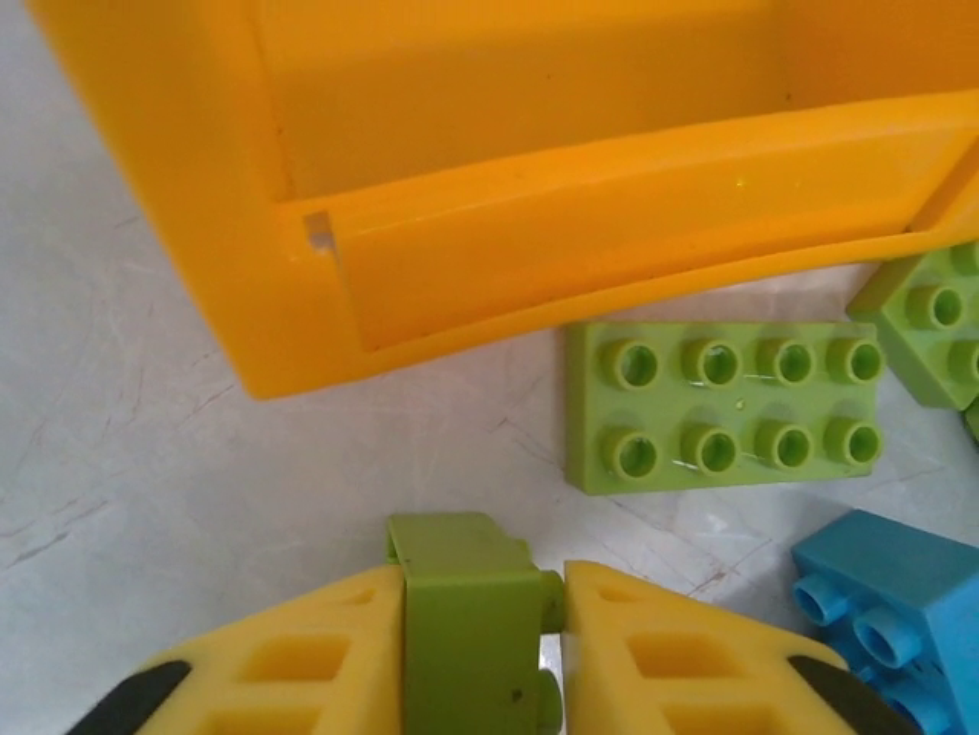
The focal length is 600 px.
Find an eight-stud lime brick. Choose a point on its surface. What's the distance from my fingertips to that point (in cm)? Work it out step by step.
Where the fingertips would meet: pixel (485, 596), depth ≈ 9.3 cm
Eight-stud lime brick: pixel (722, 405), depth ≈ 11.5 cm
Ahead = object depth - fingertip depth = 11.5 - 9.3 = 2.2 cm
Right of the fingertips ≈ 4.6 cm
Down from the fingertips ≈ -2.8 cm
Distance = √(ahead² + right² + down²) = √(2.2² + 4.6² + (-2.8)²) = 5.8 cm
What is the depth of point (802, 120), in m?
0.076
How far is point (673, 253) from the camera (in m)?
0.080
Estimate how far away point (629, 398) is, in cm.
11.0
